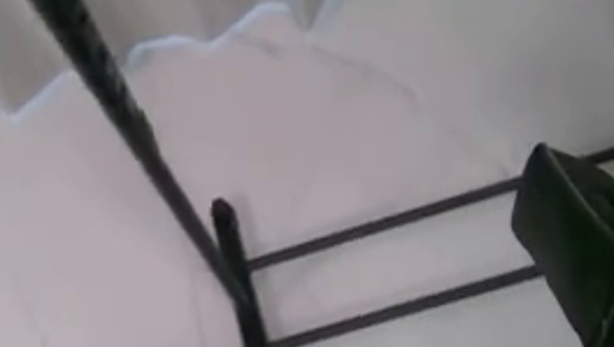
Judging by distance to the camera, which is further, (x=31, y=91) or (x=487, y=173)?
(x=31, y=91)

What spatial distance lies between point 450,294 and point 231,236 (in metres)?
0.339

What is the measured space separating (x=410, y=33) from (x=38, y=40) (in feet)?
2.211

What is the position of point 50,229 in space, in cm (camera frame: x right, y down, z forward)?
(-45.4, 9.9, 129.0)

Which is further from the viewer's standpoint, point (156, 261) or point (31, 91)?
point (31, 91)

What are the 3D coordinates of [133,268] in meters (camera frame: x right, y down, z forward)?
(-0.287, 0.159, 1.231)

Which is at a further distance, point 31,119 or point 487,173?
point 31,119

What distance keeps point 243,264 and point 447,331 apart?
315 mm

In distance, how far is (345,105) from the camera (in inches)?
52.84

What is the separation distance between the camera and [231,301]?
3.597 feet

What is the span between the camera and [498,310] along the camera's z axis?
1123 mm

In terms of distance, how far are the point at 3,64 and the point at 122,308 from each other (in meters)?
0.531

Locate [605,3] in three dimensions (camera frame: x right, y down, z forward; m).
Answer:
(0.488, -0.282, 1.373)

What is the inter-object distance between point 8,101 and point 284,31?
55.2 cm

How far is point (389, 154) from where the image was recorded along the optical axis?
1279 millimetres

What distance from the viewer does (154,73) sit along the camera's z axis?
1440 millimetres

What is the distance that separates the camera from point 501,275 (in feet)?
3.760

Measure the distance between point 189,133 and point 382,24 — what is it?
0.401 metres

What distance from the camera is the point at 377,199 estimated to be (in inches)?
48.76

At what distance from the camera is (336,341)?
1.127m

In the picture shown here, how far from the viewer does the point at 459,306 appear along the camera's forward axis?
1.134 meters
